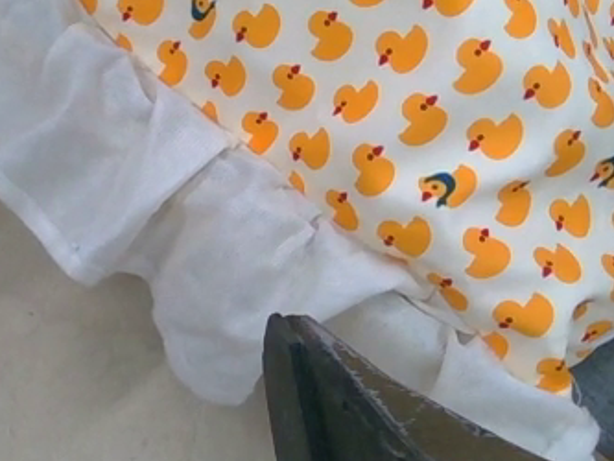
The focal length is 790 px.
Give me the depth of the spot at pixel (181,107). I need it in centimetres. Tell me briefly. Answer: Approximately 26.9 cm.
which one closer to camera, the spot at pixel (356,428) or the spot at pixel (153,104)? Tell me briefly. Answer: That's the spot at pixel (356,428).
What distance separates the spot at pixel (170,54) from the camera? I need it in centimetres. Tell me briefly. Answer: The spot at pixel (170,54) sits about 27.7 cm away.
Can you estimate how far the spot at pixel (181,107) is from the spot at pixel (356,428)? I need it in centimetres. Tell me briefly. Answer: Approximately 18.6 cm.
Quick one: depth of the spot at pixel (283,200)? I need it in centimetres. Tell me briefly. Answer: Roughly 26.8 cm.
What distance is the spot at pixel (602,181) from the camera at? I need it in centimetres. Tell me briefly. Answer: The spot at pixel (602,181) sits about 28.1 cm away.
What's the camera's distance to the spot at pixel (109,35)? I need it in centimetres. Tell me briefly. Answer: 28.0 cm.
